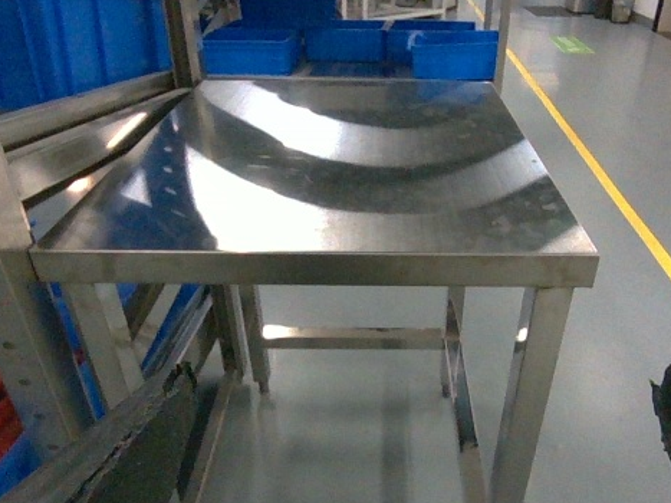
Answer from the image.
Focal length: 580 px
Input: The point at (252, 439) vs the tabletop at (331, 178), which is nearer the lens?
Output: The tabletop at (331, 178) is closer to the camera.
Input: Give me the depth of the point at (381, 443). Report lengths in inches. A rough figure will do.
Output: Close to 53 in.
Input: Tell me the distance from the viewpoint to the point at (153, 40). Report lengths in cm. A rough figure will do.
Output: Its depth is about 107 cm.
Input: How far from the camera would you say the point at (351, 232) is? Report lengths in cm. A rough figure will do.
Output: It's about 59 cm away.
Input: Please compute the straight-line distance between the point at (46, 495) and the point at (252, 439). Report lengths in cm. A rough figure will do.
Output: Around 137 cm, point to point.
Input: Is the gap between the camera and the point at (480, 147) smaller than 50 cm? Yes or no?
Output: No
